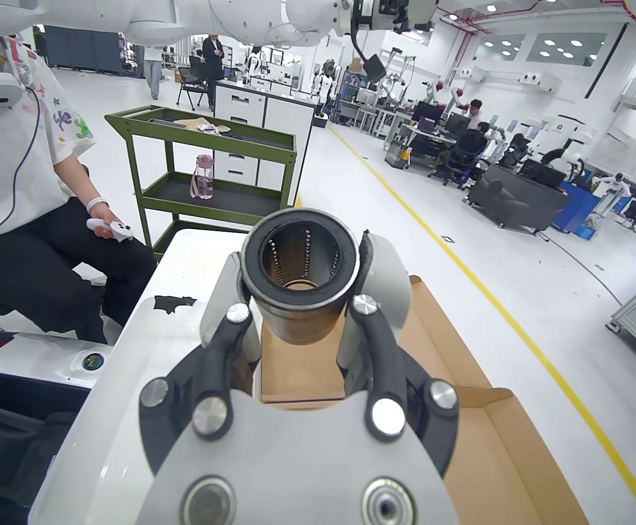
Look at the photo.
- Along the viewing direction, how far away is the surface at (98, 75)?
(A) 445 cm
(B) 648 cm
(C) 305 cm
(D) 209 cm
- A
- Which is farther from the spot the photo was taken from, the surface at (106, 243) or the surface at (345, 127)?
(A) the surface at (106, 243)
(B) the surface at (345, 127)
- B
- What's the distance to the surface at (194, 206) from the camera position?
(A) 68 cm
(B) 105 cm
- B
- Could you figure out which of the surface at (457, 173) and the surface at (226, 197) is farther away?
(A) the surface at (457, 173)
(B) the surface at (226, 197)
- A
